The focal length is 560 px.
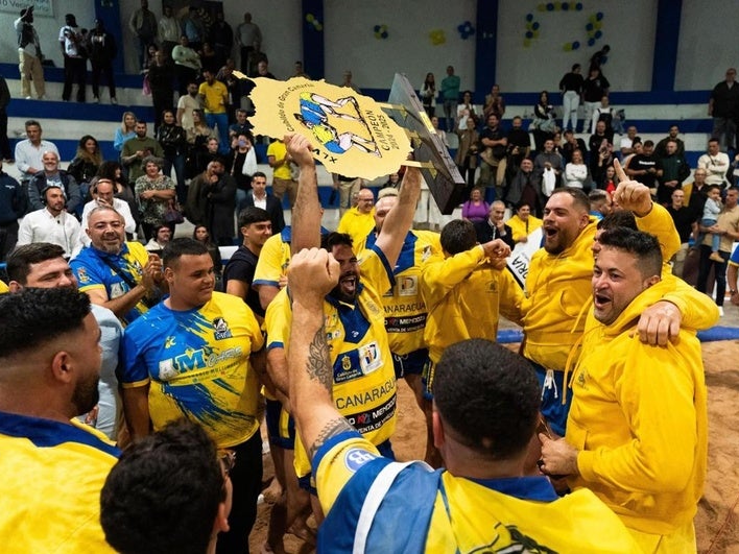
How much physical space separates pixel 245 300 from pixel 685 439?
321 centimetres

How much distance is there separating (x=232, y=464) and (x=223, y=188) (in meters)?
6.82

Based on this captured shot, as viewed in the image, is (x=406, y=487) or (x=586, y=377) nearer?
(x=406, y=487)

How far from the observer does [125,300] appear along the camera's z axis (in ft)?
11.9

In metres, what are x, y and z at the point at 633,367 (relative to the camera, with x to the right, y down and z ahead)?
(0.96, 0.33, 2.02)

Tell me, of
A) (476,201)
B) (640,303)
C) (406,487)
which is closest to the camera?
(406,487)

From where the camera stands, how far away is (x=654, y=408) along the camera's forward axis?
193 centimetres

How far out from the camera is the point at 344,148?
2.21m

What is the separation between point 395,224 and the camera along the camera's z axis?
319 cm

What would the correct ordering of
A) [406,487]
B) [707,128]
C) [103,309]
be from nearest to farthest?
[406,487]
[103,309]
[707,128]

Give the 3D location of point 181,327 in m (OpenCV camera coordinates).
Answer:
(-0.95, 0.25, 2.86)

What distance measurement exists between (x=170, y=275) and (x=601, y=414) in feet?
7.15

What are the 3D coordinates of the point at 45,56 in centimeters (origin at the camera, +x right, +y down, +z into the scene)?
(-794, -540, 1392)

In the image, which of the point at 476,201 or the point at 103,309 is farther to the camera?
the point at 476,201

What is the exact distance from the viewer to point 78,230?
6.56 meters

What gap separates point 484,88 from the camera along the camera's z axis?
17.7 m

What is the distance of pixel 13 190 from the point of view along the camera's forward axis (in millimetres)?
7727

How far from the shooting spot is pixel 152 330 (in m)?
2.85

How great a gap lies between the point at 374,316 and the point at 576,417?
3.67ft

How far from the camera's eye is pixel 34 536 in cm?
135

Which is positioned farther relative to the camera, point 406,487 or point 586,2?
point 586,2

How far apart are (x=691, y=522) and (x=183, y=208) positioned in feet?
29.5

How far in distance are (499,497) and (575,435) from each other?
47.0 inches
